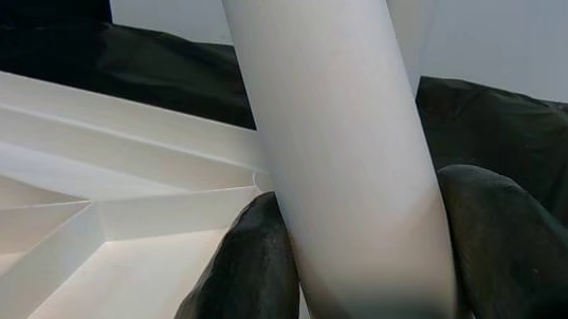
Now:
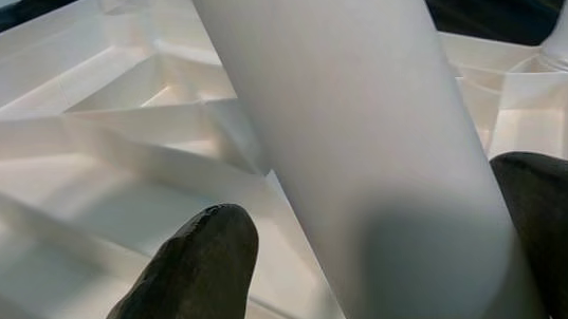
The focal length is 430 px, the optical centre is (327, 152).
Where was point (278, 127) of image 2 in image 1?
moved
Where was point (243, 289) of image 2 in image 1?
on the gripper
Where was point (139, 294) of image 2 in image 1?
on the gripper
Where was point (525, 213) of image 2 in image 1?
on the gripper
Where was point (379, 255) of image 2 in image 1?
moved
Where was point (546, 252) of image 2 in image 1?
on the gripper
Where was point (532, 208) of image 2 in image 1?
on the gripper
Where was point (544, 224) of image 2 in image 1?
on the gripper
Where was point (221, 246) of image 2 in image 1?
on the gripper
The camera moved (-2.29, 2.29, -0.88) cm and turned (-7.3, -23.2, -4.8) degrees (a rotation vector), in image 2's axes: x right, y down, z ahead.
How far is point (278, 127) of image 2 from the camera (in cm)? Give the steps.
Same point in image 1: it moved, so can't triangulate
Estimated depth ≈ 7.8 cm
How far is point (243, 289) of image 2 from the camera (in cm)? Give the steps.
Same point in image 1: it moves with the camera, so can't triangulate
Estimated depth ≈ 8.5 cm
